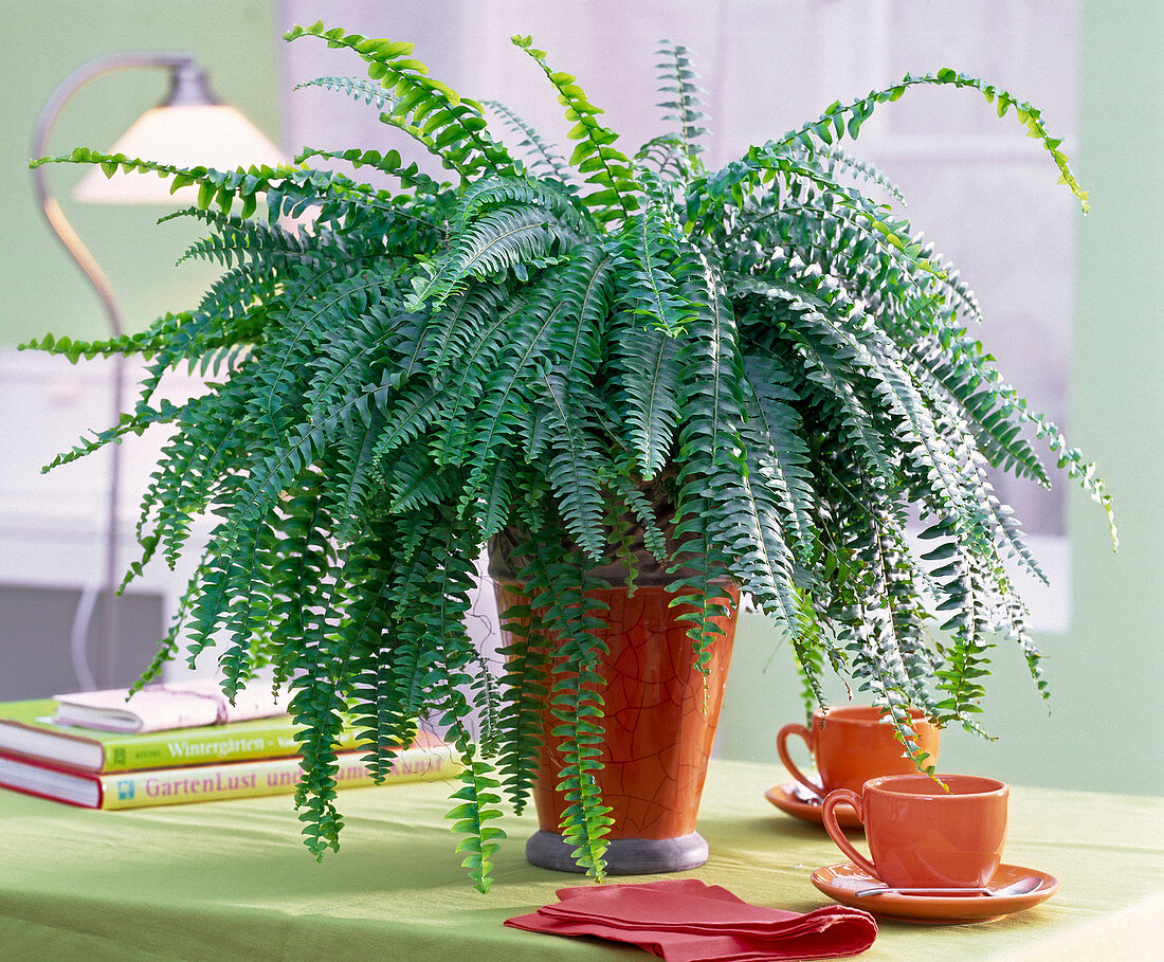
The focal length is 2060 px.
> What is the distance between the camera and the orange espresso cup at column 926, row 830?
120.1 cm
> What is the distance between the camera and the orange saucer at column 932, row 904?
117.9 cm
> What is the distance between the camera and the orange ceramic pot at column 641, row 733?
131.7 cm
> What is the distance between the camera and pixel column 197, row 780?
157.7 cm
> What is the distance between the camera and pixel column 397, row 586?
124.7 cm
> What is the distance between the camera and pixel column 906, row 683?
124.6 cm
